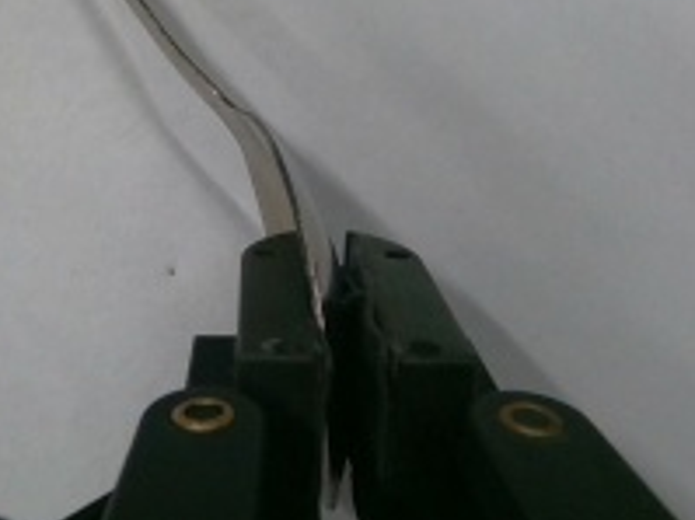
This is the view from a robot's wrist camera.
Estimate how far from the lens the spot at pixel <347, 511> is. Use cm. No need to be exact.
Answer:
9 centimeters
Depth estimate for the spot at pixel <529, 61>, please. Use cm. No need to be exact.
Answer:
13 centimeters
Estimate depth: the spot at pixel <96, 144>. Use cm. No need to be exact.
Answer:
12 centimeters
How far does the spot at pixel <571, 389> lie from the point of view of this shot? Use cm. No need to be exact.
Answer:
11 centimeters
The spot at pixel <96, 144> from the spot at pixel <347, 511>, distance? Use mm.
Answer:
69 millimeters
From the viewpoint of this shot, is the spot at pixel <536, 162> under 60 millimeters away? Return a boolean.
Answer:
False
